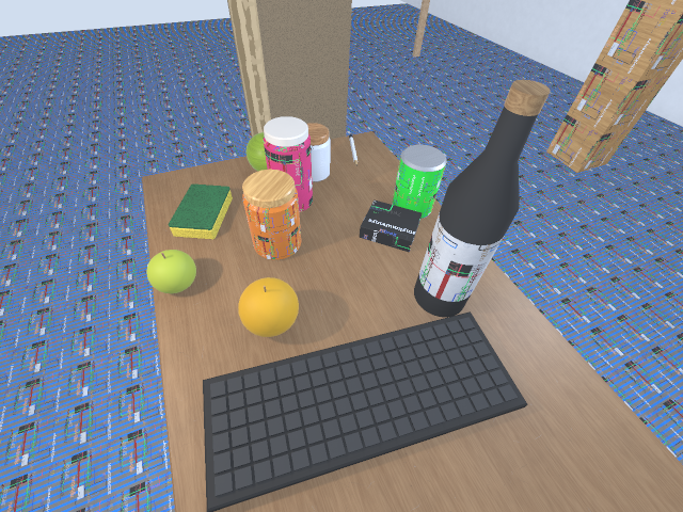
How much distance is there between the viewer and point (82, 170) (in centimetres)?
207.0

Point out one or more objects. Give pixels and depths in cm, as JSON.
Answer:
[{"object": "box", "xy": [391, 225], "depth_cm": 56.5}, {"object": "keyboard", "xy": [348, 405], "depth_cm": 38.5}, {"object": "bottle", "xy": [478, 208], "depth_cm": 34.2}, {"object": "sponge", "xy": [201, 211], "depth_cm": 56.9}]

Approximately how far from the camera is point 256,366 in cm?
41.6

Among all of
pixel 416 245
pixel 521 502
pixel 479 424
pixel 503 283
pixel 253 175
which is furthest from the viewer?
pixel 416 245

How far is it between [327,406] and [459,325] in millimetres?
203

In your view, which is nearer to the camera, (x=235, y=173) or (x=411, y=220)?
(x=411, y=220)

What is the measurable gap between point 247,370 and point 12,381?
140.1 cm

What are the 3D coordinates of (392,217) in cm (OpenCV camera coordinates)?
(8.6, -6.6, 57.9)

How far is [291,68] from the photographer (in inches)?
73.12

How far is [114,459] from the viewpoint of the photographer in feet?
3.59

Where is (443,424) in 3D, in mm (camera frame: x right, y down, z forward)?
(113, 186, 379)

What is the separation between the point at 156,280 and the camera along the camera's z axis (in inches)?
17.96

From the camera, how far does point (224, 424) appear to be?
14.50 inches

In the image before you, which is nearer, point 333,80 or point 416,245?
point 416,245

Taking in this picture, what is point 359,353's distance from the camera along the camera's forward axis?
42.6 centimetres

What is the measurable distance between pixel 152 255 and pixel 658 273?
2191mm

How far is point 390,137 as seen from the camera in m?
2.44

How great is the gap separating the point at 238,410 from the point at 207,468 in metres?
0.06
